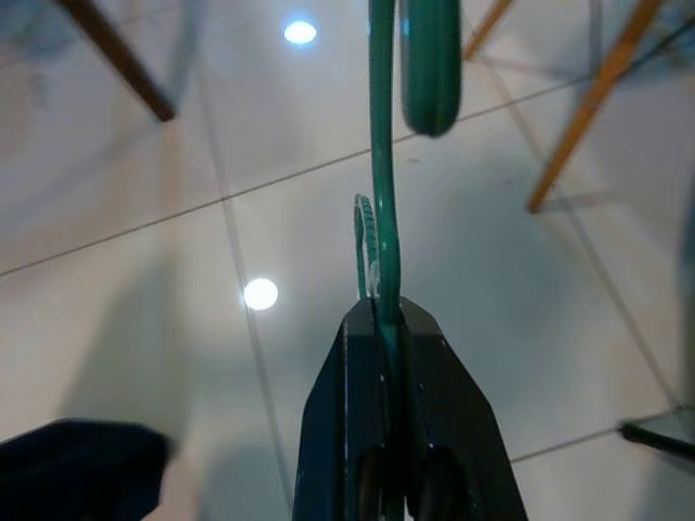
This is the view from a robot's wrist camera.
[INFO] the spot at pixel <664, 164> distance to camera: 85.1cm.
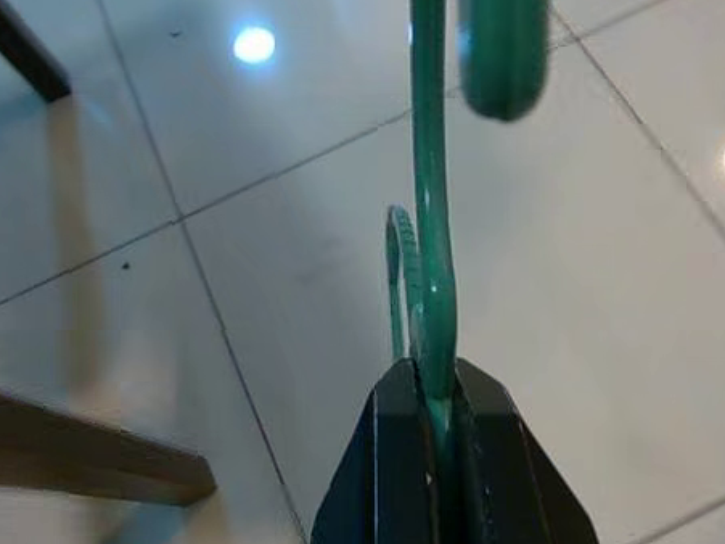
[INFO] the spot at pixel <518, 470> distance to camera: 7.4cm.
